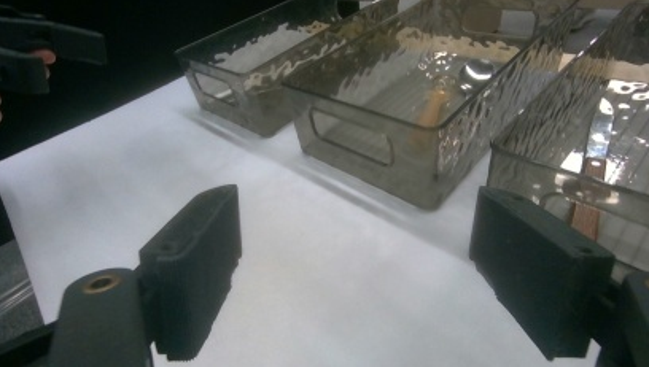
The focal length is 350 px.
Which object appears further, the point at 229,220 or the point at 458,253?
the point at 458,253

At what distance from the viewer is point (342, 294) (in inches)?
8.82

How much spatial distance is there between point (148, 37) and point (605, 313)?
674mm

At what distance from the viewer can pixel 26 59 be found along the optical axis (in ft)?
0.685

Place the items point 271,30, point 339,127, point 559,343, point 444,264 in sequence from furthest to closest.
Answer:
point 271,30
point 339,127
point 444,264
point 559,343

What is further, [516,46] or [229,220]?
[516,46]

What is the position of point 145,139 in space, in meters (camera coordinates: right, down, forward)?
(-0.221, -0.055, 0.426)

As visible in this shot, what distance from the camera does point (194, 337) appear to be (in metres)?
0.069

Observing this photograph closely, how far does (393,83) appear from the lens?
0.417 metres

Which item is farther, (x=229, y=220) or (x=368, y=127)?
(x=368, y=127)

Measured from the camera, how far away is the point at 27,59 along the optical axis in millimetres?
209

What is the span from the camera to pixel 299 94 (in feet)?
0.936

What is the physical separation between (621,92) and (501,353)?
0.298m

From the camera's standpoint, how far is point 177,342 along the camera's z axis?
0.068 m

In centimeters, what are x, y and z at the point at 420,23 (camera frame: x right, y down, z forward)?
(11.7, -19.5, 41.7)

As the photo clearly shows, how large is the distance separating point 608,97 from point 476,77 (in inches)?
4.75

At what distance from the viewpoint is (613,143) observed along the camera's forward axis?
282 millimetres

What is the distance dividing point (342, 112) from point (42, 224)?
0.312 meters

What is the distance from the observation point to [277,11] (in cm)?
50.1

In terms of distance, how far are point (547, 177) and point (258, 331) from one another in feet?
0.609

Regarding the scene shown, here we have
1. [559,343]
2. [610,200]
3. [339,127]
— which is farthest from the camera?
[339,127]

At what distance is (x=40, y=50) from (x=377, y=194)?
0.971 feet

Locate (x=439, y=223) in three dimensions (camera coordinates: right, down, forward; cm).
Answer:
(8.4, 2.9, 25.3)
